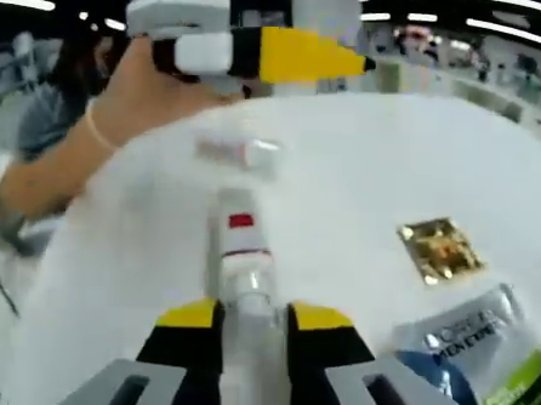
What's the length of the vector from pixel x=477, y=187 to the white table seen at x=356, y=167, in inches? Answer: I get 6.6 inches.
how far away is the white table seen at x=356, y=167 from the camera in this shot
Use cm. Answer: 29.1 centimetres.
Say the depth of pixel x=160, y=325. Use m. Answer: Approximately 0.081 metres.
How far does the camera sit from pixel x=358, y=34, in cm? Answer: 358.1 centimetres from the camera.
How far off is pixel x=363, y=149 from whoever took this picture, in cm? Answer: It's 33.4 centimetres away.
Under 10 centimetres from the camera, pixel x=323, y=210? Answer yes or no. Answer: No.
